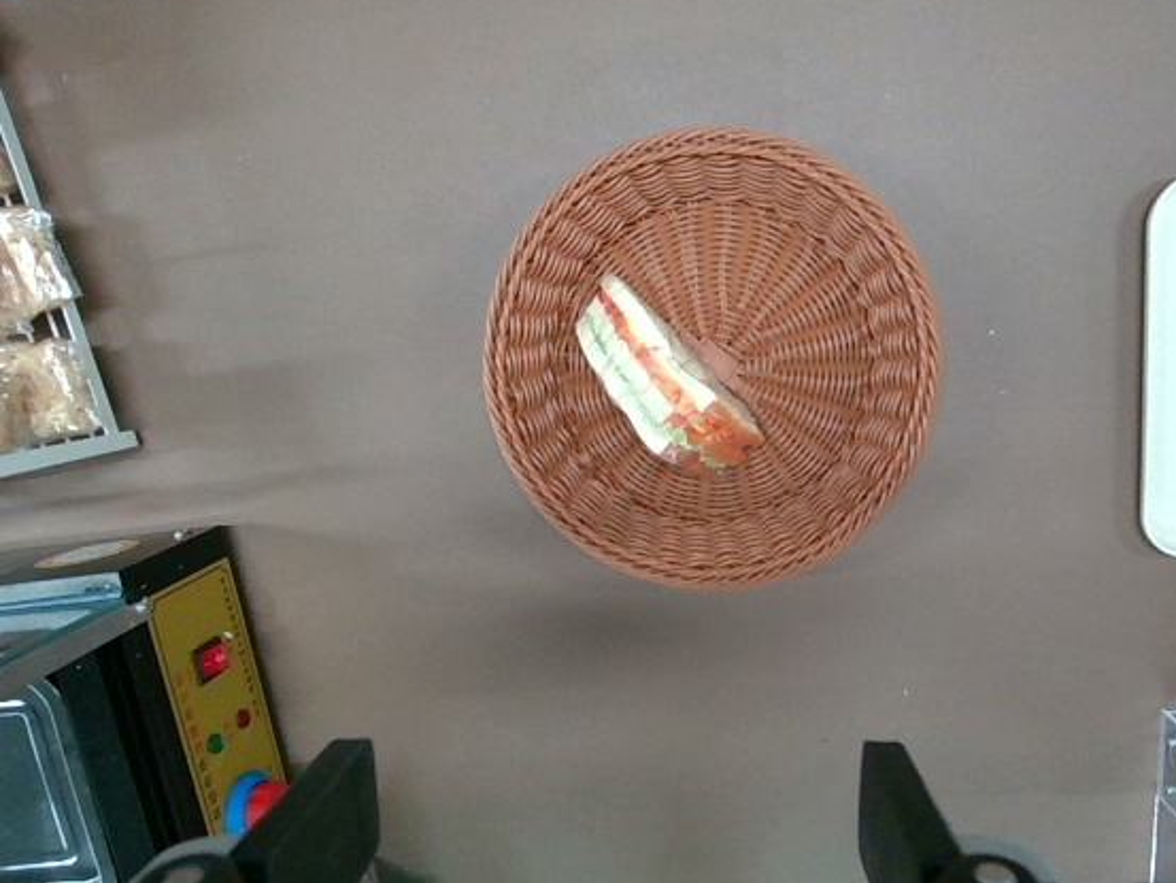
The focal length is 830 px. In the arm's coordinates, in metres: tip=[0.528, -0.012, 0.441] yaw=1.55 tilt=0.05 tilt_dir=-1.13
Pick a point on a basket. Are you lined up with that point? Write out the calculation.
Basket: at (830, 456)
Where the gripper would land: (694, 447)
Gap right in the picture ~ 0.096 m
Gap up in the picture ~ -0.005 m
Picture right, in the arm's axes = (cos(yaw), sin(yaw)) = (cos(1.55), sin(1.55)) = (0.021, 1.000)
Picture up, in the arm's axes = (-sin(yaw), cos(yaw)) = (-1.000, 0.021)
Move = gap right * picture right + gap up * picture up = 0.096 * (0.021, 1.000) + (-0.005) * (-1.000, 0.021) = (0.007, 0.096) m
Goal = tip + move = (0.528, -0.012) + (0.007, 0.096) = (0.535, 0.084) m
Length of the move = sqrt(0.007**2 + 0.096**2) = 0.096 m
Lined up (within 0.02 m)? 0.096 >= 0.02, so no
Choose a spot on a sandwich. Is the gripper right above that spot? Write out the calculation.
Sandwich: at (662, 375)
Where the gripper would land: (694, 447)
Gap right in the picture ~ -0.015 m
Gap up in the picture ~ 0.057 m
Picture right, in the arm's axes = (cos(yaw), sin(yaw)) = (cos(1.55), sin(1.55)) = (0.021, 1.000)
Picture up, in the arm's axes = (-sin(yaw), cos(yaw)) = (-1.000, 0.021)
Move = gap right * picture right + gap up * picture up = -0.015 * (0.021, 1.000) + 0.057 * (-1.000, 0.021) = (-0.057, -0.014) m
Goal = tip + move = (0.528, -0.012) + (-0.057, -0.014) = (0.471, -0.026) m
Length of the move = sqrt((-0.057)**2 + (-0.014)**2) = 0.059 m
Lined up (within 0.02 m)? 0.059 >= 0.02, so no
